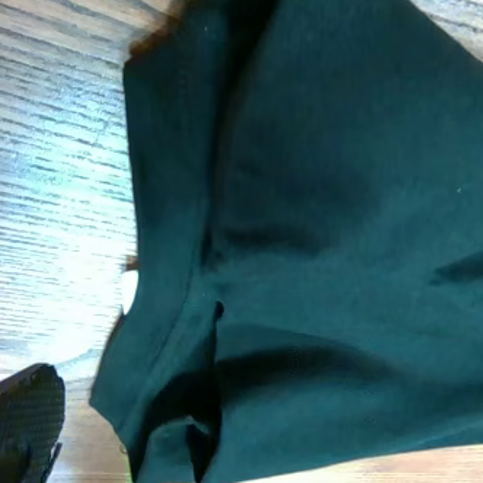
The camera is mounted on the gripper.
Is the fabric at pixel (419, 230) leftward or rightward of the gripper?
My answer: right.
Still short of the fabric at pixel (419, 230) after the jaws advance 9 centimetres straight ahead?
no
